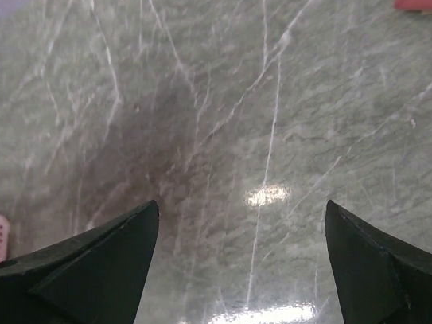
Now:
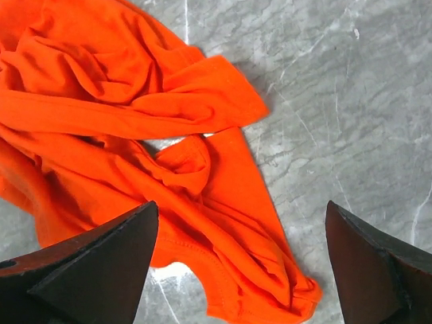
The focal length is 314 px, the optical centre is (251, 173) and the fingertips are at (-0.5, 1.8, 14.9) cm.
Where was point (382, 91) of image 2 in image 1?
out of view
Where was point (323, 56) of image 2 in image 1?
[384, 138]
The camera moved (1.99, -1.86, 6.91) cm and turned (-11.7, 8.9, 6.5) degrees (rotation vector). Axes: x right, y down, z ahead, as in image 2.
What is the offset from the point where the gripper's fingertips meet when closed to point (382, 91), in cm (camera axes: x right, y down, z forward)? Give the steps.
Match in image 1: out of view, so can't triangulate
Depth ≈ 26.9 cm
Right of the camera = (x - centre x) × depth / focal length = (382 - 251) × 26.9 / 314 = 11.2 cm
Down from the camera = (y - centre y) × depth / focal length = (91 - 173) × 26.9 / 314 = -7.0 cm
Offset = (right, down, depth) - fingertips = (11.2, -7.0, 26.9) - (-0.5, 1.8, 14.9) = (11.7, -8.8, 12.0) cm
Between the fingers? no
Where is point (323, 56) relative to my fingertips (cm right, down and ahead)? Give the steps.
Match in image 1: (384, 138)
Lens distortion: small
Without the rotation = (384, 138) rotated by (11.7, -8.9, -6.5) degrees = (326, 62)
Shift in y = 62 - 56 = 6 px, too small to triangulate
Depth ≈ 27.5 cm
Right of the camera = (x - centre x) × depth / focal length = (323 - 251) × 27.5 / 314 = 6.3 cm
Down from the camera = (y - centre y) × depth / focal length = (56 - 173) × 27.5 / 314 = -10.2 cm
Offset = (right, down, depth) - fingertips = (6.3, -10.2, 27.5) - (-0.5, 1.8, 14.9) = (6.8, -12.0, 12.6) cm
Between the fingers? no
